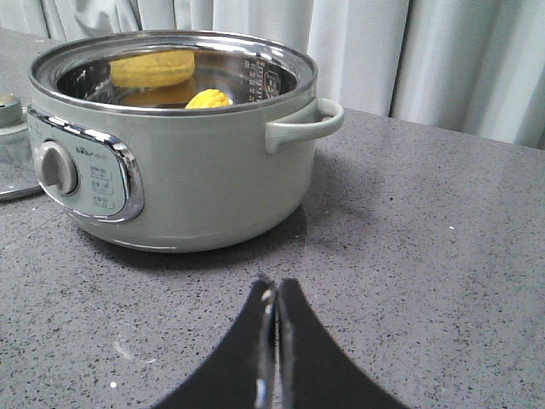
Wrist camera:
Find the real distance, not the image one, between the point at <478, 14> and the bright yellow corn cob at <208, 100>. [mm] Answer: My estimate is 393 mm.
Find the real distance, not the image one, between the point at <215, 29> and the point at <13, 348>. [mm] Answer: My estimate is 607 mm.
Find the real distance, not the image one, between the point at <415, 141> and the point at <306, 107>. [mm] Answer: My estimate is 298 mm.
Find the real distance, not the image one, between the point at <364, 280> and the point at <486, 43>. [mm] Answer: My estimate is 422 mm.
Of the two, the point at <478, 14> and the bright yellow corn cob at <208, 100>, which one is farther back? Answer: The point at <478, 14> is farther.
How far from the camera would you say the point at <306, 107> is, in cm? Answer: Close to 32.7 cm.
